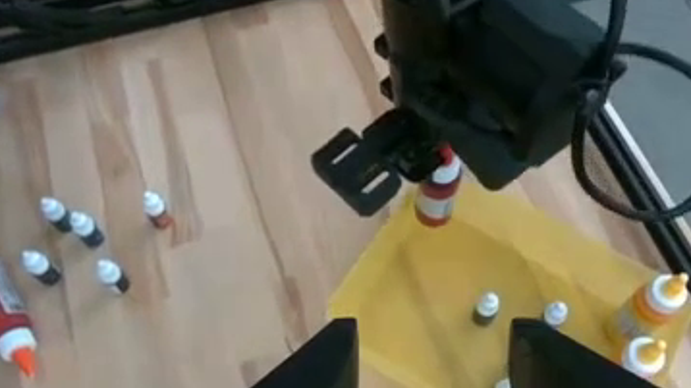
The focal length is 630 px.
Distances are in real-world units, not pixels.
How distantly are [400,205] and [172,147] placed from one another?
9.98 inches

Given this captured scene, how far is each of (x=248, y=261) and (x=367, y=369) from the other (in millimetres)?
151

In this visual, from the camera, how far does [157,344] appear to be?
0.550 metres

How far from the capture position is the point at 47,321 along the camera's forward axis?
1.851 ft

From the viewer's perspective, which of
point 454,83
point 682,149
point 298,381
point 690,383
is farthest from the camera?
point 682,149

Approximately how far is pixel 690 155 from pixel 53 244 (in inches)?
63.57

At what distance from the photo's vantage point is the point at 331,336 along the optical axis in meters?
0.095

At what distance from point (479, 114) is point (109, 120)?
45.8 cm

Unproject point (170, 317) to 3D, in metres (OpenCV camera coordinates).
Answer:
(-0.154, 0.110, 0.563)

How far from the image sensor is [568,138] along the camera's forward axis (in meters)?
0.313

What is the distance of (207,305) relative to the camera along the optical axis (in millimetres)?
568

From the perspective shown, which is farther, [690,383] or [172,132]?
[172,132]

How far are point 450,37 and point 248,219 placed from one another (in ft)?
1.127

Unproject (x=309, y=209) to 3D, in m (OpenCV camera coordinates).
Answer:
(-0.034, 0.016, 0.617)

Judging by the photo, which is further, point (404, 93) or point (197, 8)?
point (197, 8)

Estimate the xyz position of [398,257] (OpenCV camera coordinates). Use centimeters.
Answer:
(5.0, 6.0, 58.7)

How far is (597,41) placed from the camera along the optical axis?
0.275 m

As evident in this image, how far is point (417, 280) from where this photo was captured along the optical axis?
574 mm

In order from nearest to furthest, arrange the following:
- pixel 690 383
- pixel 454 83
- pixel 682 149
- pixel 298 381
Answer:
pixel 298 381, pixel 454 83, pixel 690 383, pixel 682 149

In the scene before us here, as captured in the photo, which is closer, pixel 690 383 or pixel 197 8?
pixel 690 383

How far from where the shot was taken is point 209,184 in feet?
2.083

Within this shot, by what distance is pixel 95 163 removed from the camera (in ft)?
2.138

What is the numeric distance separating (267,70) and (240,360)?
325 mm
